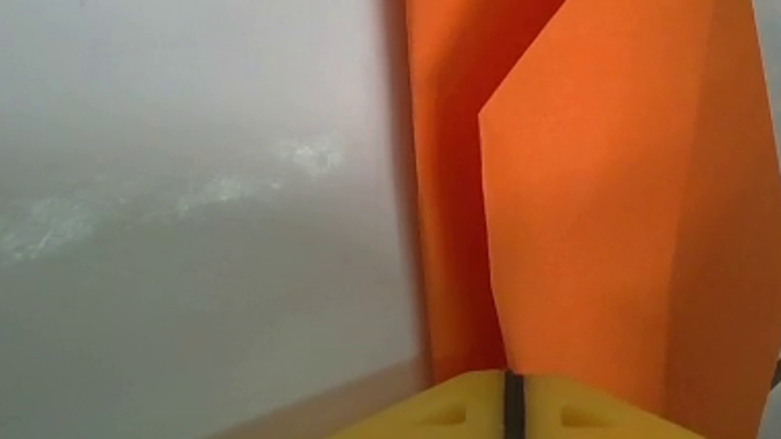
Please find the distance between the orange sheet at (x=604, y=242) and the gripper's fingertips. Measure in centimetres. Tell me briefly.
3.0 centimeters away.
